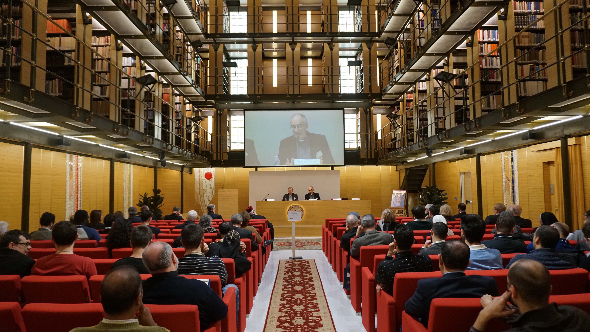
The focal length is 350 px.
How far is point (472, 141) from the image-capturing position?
27.8 ft

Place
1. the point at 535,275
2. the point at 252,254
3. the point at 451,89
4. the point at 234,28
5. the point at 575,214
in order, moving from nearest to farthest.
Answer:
the point at 535,275 → the point at 252,254 → the point at 575,214 → the point at 451,89 → the point at 234,28

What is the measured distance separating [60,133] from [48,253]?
4429mm

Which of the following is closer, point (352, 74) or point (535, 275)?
point (535, 275)

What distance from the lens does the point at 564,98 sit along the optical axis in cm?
446

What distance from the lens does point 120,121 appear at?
7.41m

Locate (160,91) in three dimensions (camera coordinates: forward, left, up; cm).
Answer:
(1098, 425, 236)

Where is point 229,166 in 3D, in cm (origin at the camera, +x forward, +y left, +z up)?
(1382, 262, -1)

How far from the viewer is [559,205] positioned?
6574 millimetres

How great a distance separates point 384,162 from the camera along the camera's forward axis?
13977mm

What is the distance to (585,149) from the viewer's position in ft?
19.4

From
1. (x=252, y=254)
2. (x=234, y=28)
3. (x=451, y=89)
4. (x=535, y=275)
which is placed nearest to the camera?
(x=535, y=275)

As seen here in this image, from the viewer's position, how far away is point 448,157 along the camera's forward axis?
34.8ft

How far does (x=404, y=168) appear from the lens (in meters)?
14.4

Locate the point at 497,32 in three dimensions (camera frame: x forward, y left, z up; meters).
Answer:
(8.46, -4.94, 3.26)

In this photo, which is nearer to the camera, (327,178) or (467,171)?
(467,171)

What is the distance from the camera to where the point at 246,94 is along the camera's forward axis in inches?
514

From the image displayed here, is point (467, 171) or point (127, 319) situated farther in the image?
point (467, 171)

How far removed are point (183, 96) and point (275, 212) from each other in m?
6.00

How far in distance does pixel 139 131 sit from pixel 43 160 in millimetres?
1934

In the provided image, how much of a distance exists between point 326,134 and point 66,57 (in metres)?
8.35

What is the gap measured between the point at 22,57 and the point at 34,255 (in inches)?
112

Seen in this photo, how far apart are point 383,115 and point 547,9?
32.0 feet
